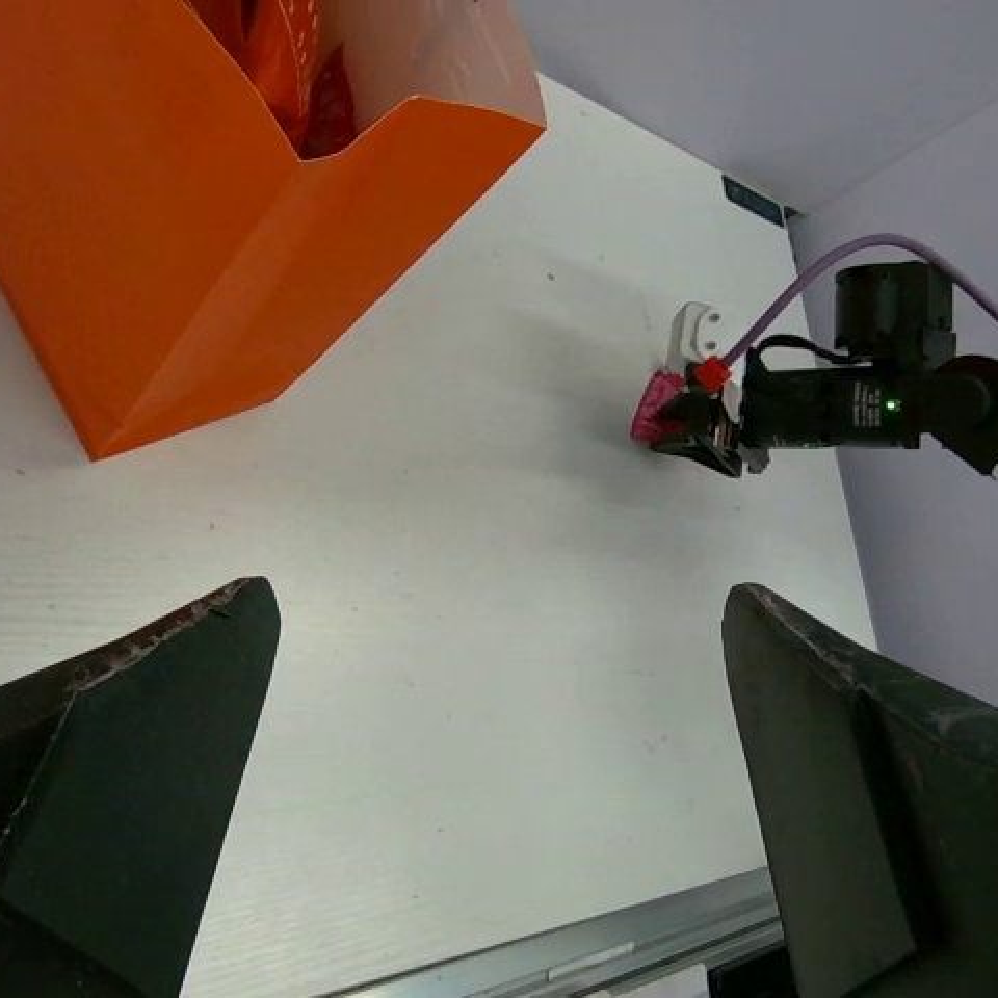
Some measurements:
lateral correction for the chip bag near <294, 63>: left
lens-to-chip bag near <294, 63> distance: 285mm
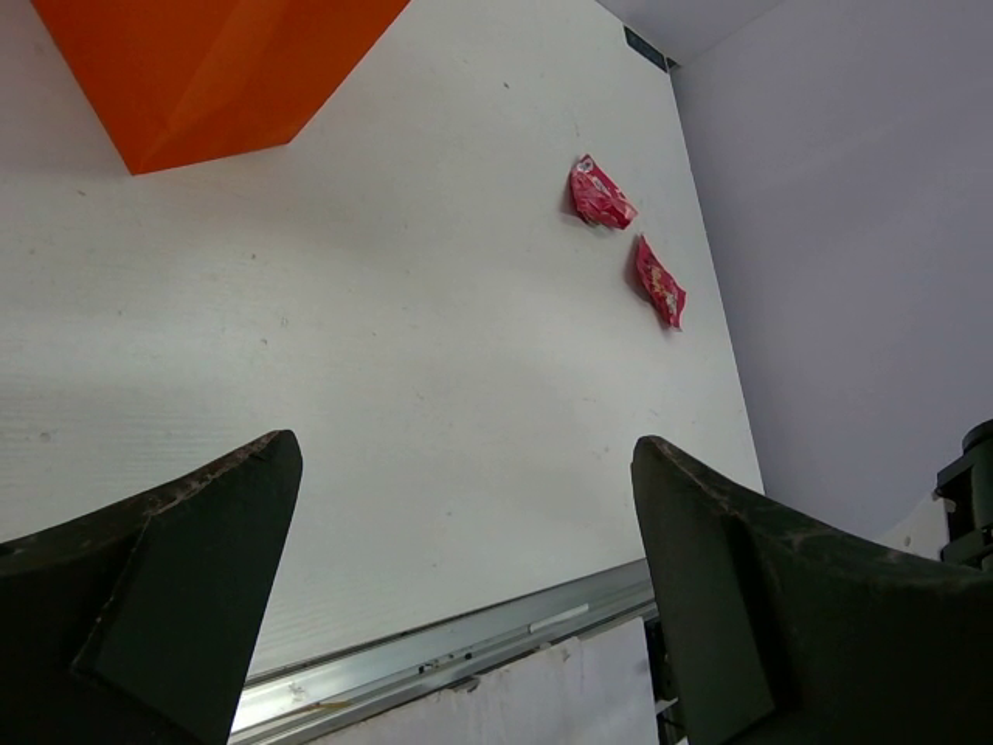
lateral correction for the paper bag near <202, 70>: left
lens-to-paper bag near <202, 70> distance: 276mm
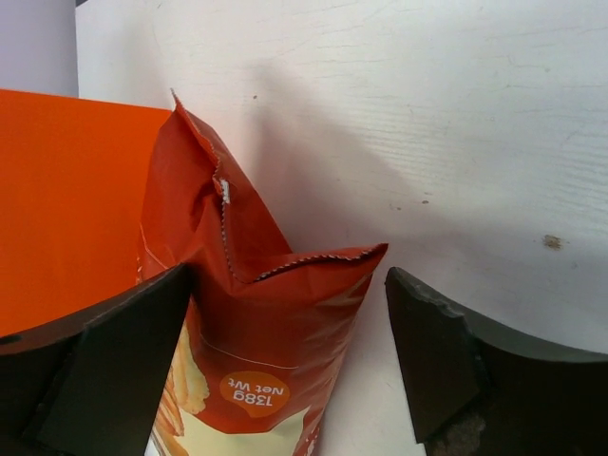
lens-to-chip bag near <267, 352> distance: 136mm
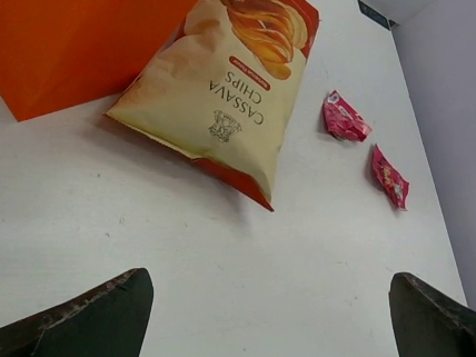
lens-to-chip bag near <228, 83> distance: 414mm
